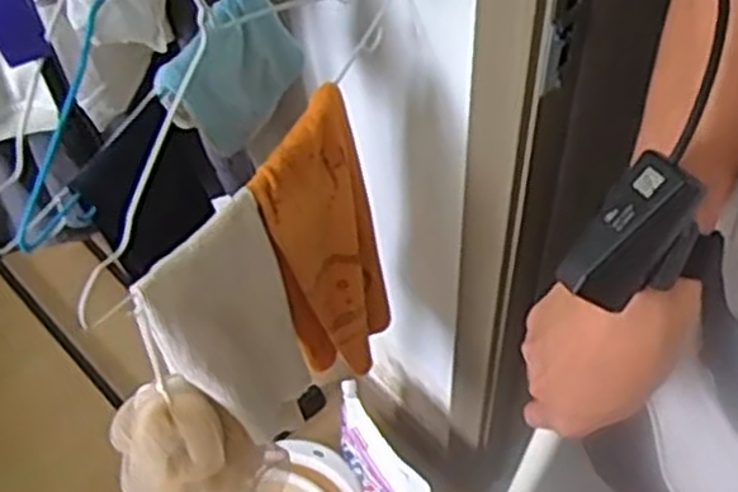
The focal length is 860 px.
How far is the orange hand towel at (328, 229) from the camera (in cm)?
87.4
